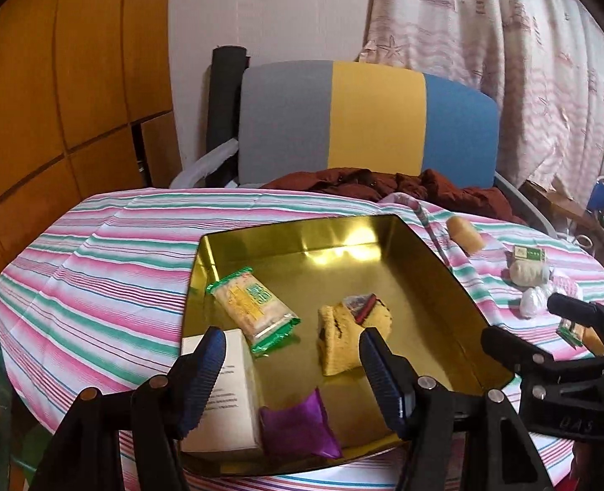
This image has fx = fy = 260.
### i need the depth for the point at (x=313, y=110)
Approximately 91.4 centimeters.

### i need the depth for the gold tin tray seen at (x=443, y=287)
Approximately 26.3 centimeters.

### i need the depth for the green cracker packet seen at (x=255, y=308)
Approximately 25.5 centimeters.

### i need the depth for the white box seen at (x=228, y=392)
Approximately 14.9 centimeters.

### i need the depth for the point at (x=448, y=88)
Approximately 79.3 centimeters.

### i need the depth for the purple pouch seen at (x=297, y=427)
Approximately 14.3 centimeters.

